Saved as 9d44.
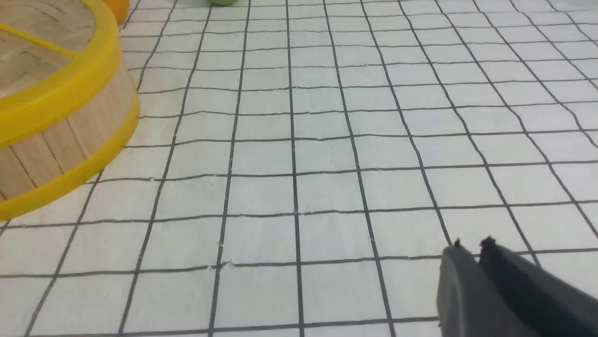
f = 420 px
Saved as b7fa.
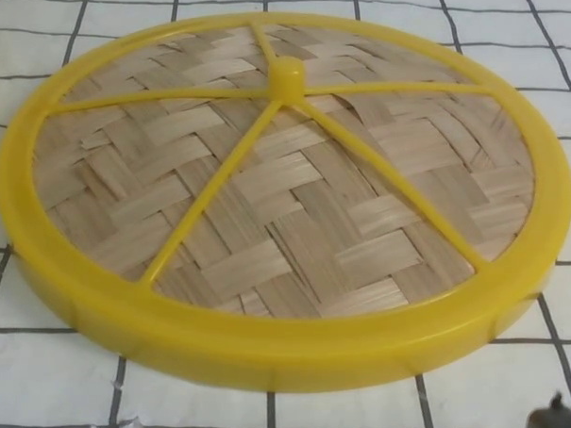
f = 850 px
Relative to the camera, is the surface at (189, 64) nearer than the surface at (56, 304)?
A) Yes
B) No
B)
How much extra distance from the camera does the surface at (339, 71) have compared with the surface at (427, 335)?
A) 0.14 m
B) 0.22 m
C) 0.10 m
C)
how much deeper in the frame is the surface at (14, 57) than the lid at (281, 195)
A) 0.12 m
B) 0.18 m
A)
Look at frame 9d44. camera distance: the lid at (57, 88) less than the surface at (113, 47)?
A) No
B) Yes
B)
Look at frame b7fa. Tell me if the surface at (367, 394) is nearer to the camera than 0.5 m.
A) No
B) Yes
B)
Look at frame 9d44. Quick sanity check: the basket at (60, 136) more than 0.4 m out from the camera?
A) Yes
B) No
B)
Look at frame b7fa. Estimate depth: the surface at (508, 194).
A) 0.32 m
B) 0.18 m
A)
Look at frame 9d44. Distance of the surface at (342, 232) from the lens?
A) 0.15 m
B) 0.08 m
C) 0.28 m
C)
